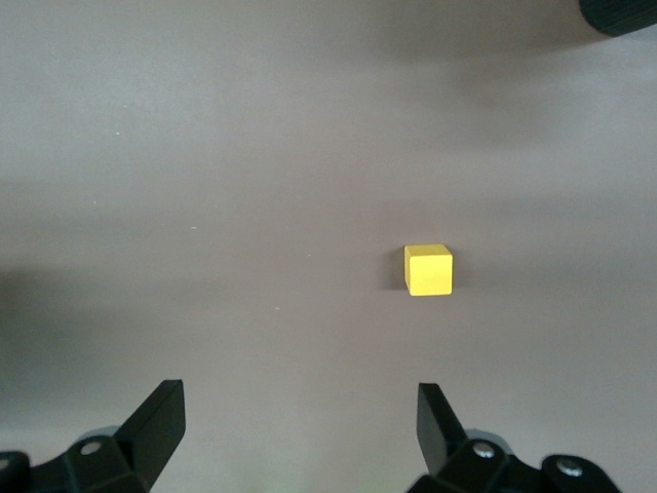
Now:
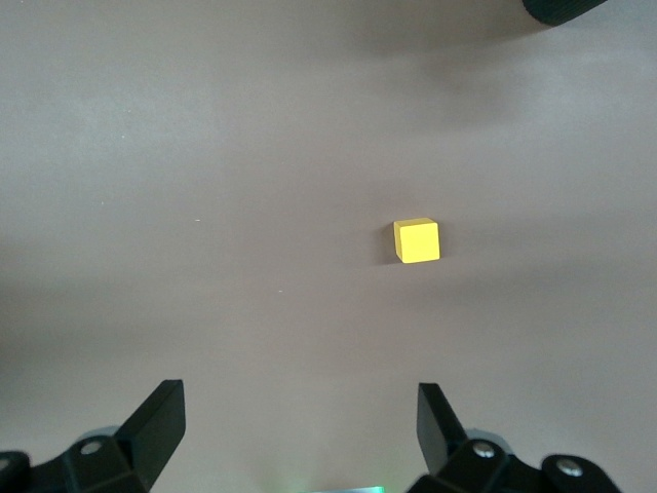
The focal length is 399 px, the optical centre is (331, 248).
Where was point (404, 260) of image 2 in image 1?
[412, 292]
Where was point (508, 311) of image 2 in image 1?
[523, 351]
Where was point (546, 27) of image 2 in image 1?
[604, 37]
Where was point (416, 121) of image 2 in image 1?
[440, 138]
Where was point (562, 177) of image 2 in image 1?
[601, 211]
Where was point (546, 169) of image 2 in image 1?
[584, 202]
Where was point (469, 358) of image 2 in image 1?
[474, 395]
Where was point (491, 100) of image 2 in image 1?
[528, 119]
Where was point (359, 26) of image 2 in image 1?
[384, 24]
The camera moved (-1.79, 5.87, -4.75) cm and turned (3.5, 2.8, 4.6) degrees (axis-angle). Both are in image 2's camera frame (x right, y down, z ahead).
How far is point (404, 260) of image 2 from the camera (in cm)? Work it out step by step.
Match in image 1: (412, 292)
Lens distortion: small
Without the rotation = (412, 292) rotated by (-3.5, -2.8, -4.6) degrees = (397, 310)
Shift in y = 310 − 260 = 50 px
Pixels from centre = 310 − 248 = 62 px
Depth = (focal length × move down − pixels from centre × move ahead) ÷ shift = (399 × 5.87 − 62 × (-4.75)) ÷ 50 = (2342.13 − (-294.5)) ÷ 50 = 2636.63 ÷ 50 = 52.7 cm
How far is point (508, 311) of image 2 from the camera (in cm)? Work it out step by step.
Match in image 1: (523, 351)
Lens distortion: small
Without the rotation = (523, 351) rotated by (-3.5, -2.8, -4.6) degrees = (511, 360)
Shift in y = 360 − 311 = 49 px
Pixels from centre = 360 − 248 = 112 px
Depth = (focal length × move down − pixels from centre × move ahead) ÷ shift = (399 × 5.87 − 112 × (-4.75)) ÷ 49 = (2342.13 − (-532)) ÷ 49 = 2874.13 ÷ 49 = 58.7 cm
